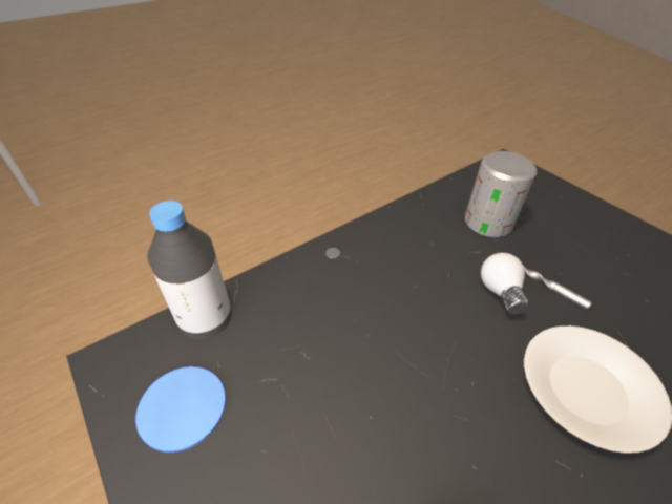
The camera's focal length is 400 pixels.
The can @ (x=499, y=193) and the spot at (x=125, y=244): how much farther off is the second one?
93.1 cm
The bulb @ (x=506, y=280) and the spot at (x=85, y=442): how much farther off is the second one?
48.9 cm
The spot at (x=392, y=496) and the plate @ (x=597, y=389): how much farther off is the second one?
7.1 cm
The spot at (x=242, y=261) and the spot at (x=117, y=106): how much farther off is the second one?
86.0 cm
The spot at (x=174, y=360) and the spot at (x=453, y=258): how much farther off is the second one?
12.1 cm
